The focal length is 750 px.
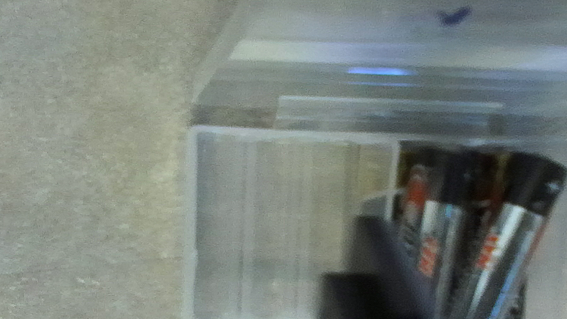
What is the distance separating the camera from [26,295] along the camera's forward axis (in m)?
0.191

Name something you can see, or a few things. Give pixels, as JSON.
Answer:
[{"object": "clear plastic container", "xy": [276, 230]}]

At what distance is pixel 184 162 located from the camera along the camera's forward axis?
0.662 ft

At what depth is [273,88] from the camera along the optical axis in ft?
0.678

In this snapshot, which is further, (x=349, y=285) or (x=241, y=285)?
(x=241, y=285)

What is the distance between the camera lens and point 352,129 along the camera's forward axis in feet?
0.695

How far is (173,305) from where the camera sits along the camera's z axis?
7.94 inches

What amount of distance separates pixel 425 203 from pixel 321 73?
1.75 inches

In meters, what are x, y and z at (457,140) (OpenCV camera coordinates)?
(0.046, -0.005, 0.211)

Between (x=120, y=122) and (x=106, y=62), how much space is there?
16mm

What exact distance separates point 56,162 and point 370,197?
8.7cm

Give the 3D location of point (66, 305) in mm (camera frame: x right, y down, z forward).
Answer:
(-58, 39, 194)

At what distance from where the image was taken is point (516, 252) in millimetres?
193

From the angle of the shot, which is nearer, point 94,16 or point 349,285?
point 349,285

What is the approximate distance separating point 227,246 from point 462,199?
0.062 meters

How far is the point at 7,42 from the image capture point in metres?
0.189

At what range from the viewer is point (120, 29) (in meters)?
0.197
